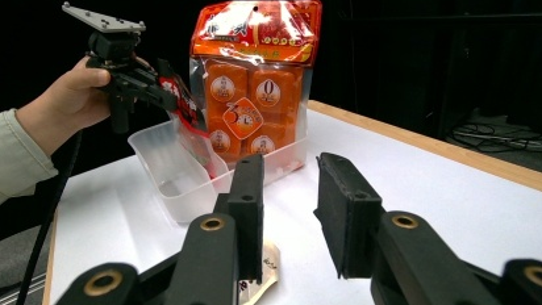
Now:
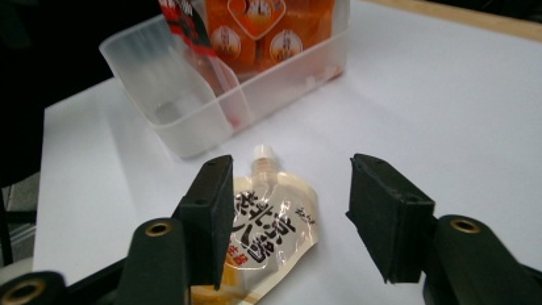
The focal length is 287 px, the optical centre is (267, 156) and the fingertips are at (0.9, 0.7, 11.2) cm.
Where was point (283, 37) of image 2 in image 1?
[260, 139]
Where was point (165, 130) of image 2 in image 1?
[170, 201]
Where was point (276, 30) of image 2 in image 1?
[256, 135]
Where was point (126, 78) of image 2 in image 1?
[145, 160]
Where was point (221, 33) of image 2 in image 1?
[217, 134]
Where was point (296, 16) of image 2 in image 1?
[270, 126]
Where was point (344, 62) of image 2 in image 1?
[304, 158]
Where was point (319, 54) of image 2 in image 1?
[286, 152]
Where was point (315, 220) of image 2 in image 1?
[276, 266]
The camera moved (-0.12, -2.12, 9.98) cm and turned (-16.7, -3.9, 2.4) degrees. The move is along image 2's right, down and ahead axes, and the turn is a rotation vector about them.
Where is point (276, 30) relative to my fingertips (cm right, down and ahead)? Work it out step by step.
In image 1: (256, 135)
Lens distortion: small, but the parallax is too slight for a reliable depth
Depth by eye: about 29.8 cm
Right of the camera = (x - centre x) * depth / focal length = (276 - 267) * 29.8 / 287 = 0.9 cm
Down from the camera = (y - centre y) * depth / focal length = (30 - 156) * 29.8 / 287 = -13.1 cm
From the fingertips = (right, down, depth) - fingertips = (0.9, -13.1, 29.8) - (0.9, 0.7, 11.2) = (0.0, -13.8, 18.6) cm
Between the fingers? no
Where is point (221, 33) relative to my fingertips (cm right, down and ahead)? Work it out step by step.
In image 1: (217, 134)
Lens distortion: small
Corrected for the turn = (217, 134) rotated by (16.7, 3.9, -2.4) degrees = (232, 48)
Shift in y = 48 - 33 = 15 px
Pixels from centre = 48 - 156 = -108 px
Depth = (focal length * move down - pixels from centre * move ahead) / shift = (287 * (-2.12) - (-108) * 9.98) / 15 = (-608.44 - (-1077.84)) / 15 = 469.4 / 15 = 31.3 cm
Right of the camera = (x - centre x) * depth / focal length = (221 - 267) * 31.3 / 287 = -5.0 cm
Down from the camera = (y - centre y) * depth / focal length = (33 - 156) * 31.3 / 287 = -13.4 cm
From the fingertips = (right, down, depth) - fingertips = (-5.0, -13.4, 31.3) - (0.9, 0.7, 11.2) = (-5.9, -14.1, 20.1) cm
Between the fingers? no
